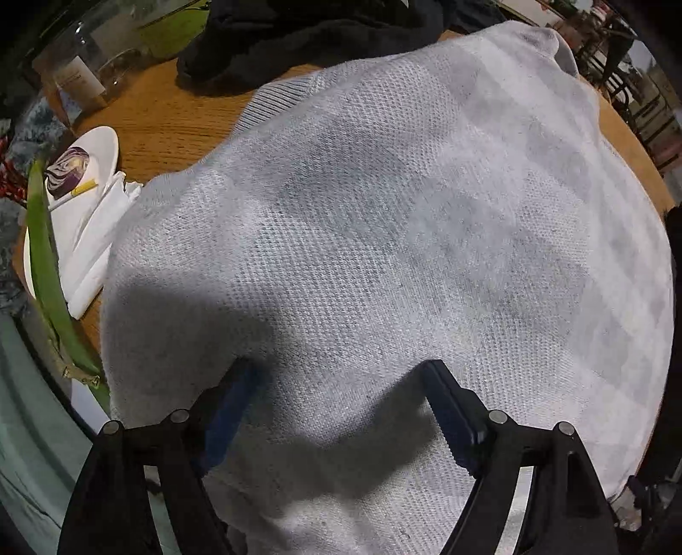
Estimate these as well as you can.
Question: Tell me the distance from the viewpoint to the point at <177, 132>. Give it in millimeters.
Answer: 173 mm

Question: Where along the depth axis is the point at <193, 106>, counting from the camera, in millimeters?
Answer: 173 mm

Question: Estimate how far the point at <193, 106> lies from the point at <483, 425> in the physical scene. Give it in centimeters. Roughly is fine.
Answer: 31 cm

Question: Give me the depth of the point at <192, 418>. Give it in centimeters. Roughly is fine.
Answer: 7 cm

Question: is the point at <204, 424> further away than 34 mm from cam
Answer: Yes

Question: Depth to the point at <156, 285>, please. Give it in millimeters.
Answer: 113 mm

